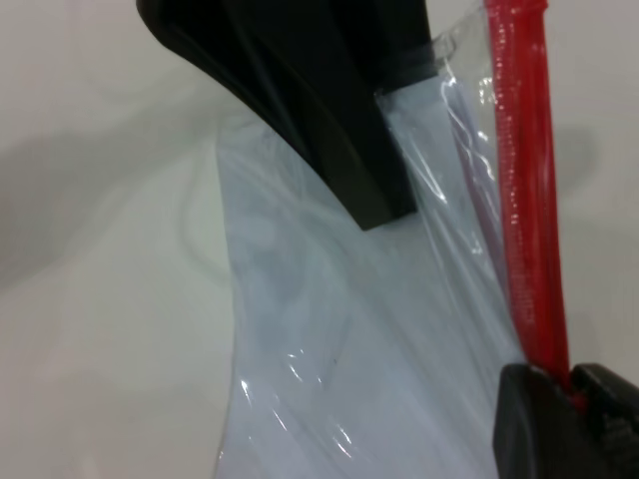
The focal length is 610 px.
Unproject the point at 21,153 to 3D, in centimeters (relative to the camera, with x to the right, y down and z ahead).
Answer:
(-20.2, -6.3, 42.3)

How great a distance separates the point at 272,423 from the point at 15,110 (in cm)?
30.8

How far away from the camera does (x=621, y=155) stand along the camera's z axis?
29.3 cm

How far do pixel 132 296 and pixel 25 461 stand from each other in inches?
4.11

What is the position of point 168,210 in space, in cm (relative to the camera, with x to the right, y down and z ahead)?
(-8.8, -2.1, 36.8)

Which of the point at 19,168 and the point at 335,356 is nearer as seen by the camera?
the point at 335,356

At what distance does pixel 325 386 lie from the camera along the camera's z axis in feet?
0.92

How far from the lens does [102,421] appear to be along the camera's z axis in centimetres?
32.8

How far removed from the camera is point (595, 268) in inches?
10.87

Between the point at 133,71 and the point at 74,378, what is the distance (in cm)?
21.1

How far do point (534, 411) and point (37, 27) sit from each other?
475 millimetres

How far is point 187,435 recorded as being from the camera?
30.9cm

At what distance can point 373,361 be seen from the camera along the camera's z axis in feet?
0.90

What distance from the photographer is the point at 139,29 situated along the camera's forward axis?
1.436ft

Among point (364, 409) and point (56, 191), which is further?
point (56, 191)

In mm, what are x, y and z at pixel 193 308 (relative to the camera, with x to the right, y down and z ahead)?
(-67, 36, 336)

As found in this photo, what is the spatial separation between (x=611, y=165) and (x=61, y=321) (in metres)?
0.31

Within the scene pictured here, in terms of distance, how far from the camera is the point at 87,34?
44.7cm

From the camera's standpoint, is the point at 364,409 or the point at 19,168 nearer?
the point at 364,409

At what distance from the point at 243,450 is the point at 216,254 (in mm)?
110

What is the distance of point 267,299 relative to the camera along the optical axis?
0.30 m
